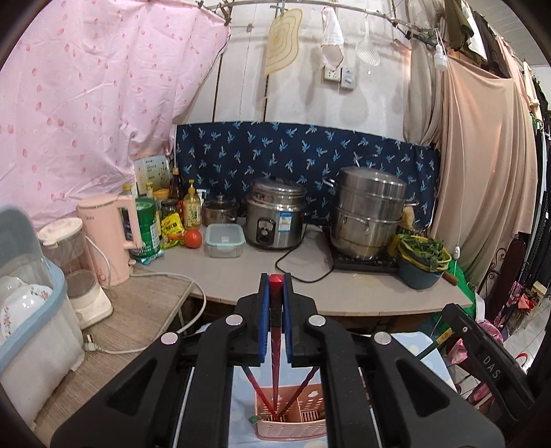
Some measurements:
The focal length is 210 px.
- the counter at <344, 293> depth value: 24.9 inches
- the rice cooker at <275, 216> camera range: 31.0 inches
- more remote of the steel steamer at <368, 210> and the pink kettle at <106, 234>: The steel steamer
